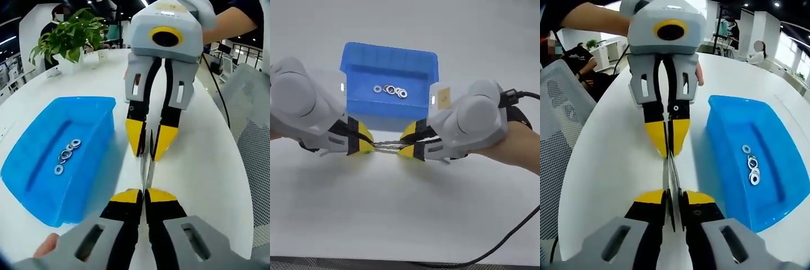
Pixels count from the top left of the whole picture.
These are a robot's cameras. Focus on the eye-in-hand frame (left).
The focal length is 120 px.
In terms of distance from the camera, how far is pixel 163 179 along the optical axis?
5.24 inches

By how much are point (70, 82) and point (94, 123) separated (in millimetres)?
330

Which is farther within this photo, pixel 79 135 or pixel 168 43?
pixel 79 135

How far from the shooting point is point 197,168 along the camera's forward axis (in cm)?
14.1

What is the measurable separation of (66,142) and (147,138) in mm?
132

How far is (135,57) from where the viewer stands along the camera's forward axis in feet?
0.396

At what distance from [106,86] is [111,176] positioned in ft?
0.905

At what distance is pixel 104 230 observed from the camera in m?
0.045

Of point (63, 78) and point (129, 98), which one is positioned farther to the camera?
point (63, 78)

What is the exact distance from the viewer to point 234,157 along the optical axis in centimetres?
14.8

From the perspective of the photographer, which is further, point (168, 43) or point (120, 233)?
point (168, 43)

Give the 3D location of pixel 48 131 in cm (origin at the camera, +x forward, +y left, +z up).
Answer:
(16.4, 14.9, 0.5)

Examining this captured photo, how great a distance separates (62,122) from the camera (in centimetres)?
19.6

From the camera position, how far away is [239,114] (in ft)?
0.719

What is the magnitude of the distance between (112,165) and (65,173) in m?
0.067

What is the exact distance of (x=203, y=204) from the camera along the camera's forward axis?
0.346ft

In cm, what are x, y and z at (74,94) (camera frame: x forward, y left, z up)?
(29.9, 17.7, 11.8)

